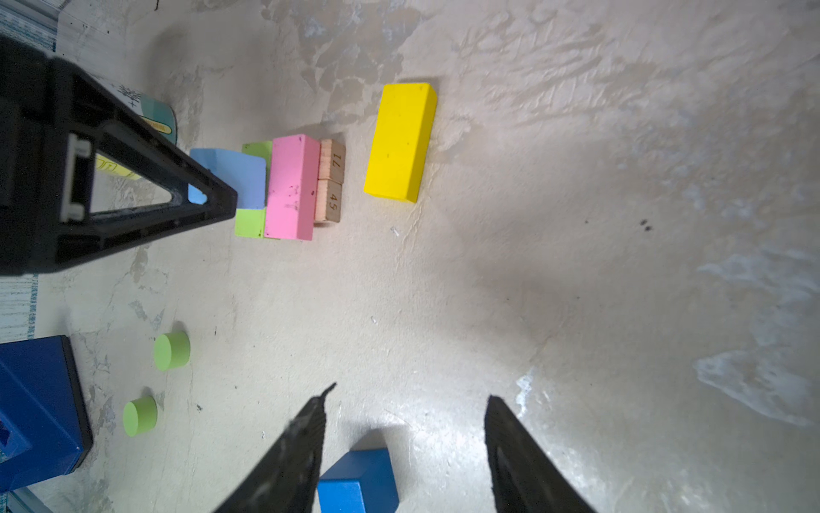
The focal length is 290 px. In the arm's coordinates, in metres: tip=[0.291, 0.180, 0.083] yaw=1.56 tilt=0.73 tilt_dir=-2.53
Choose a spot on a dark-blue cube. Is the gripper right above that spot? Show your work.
Dark-blue cube: at (359, 480)
Spot straight below the gripper: (461, 365)
Error right in the image ≈ -0.046 m
Error up in the image ≈ -0.052 m
Image right, in the arm's axes = (cos(yaw), sin(yaw)) = (cos(1.56), sin(1.56)) = (0.011, 1.000)
Image up, in the arm's axes = (-sin(yaw), cos(yaw)) = (-1.000, 0.011)
Move = error right × image right + error up × image up = -0.046 × (0.011, 1.000) + (-0.052) × (-1.000, 0.011) = (0.051, -0.047) m
New position = tip + move = (0.291, 0.180) + (0.051, -0.047) = (0.342, 0.133) m
Distance to move = √(0.051² + (-0.047)²) = 0.069 m
Lined up (within 0.02 m)? 0.069 ≥ 0.02, so no
